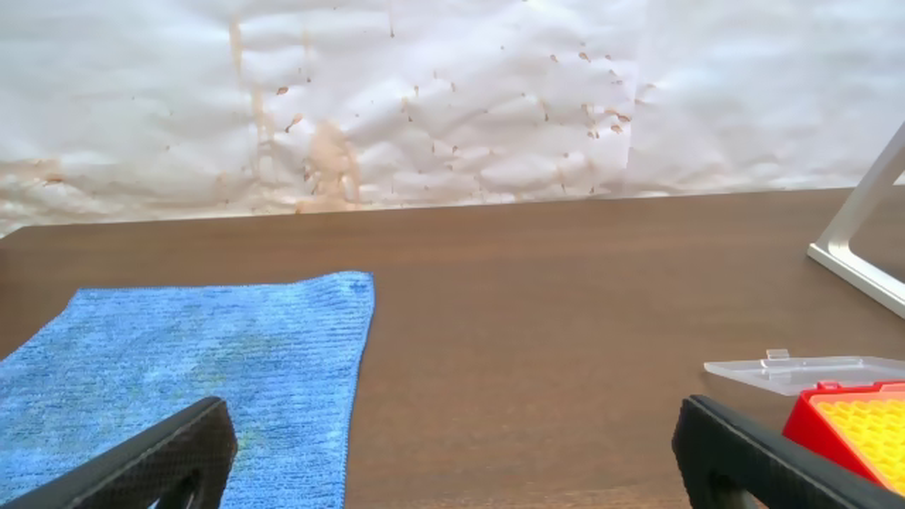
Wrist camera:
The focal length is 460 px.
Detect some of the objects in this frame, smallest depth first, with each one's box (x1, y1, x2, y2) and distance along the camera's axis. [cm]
1. red and yellow box: [783, 380, 905, 495], 23.0 cm
2. clear plastic lid: [704, 349, 905, 396], 33.5 cm
3. blue cloth: [0, 271, 375, 508], 37.1 cm
4. silver metal stand: [807, 124, 905, 318], 46.2 cm

